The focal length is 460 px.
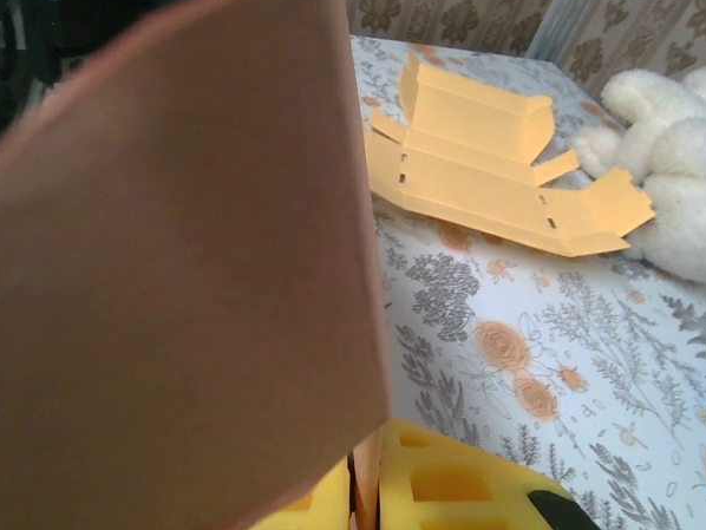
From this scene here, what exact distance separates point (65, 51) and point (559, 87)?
0.705m

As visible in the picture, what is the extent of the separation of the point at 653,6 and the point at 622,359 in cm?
57.1

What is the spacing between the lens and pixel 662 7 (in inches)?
24.73

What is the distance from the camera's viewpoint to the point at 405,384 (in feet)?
0.942

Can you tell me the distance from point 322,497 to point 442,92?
1.866 feet

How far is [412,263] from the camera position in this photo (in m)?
0.361

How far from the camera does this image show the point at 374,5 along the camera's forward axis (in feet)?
2.234

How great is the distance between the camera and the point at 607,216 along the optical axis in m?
0.418

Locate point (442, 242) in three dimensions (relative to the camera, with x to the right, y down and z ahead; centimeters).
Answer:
(7.5, -1.9, 38.7)

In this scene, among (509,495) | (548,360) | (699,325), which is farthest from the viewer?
(699,325)

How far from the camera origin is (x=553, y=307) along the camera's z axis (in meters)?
0.366

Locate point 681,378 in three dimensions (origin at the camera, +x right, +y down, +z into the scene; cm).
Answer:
(25.1, 8.7, 34.6)

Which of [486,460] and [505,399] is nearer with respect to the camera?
[486,460]

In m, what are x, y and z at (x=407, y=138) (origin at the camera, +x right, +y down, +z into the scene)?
(0.058, -0.132, 0.483)

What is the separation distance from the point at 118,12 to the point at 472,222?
286 mm

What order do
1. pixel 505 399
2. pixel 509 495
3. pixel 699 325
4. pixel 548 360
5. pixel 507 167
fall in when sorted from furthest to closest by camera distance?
pixel 507 167, pixel 699 325, pixel 548 360, pixel 505 399, pixel 509 495

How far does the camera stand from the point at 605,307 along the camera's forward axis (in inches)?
14.93

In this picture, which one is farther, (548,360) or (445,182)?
(445,182)

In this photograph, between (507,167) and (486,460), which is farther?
(507,167)

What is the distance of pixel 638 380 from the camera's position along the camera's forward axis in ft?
1.096

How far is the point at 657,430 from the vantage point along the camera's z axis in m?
0.308

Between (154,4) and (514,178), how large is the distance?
1.323ft

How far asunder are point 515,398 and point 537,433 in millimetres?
25
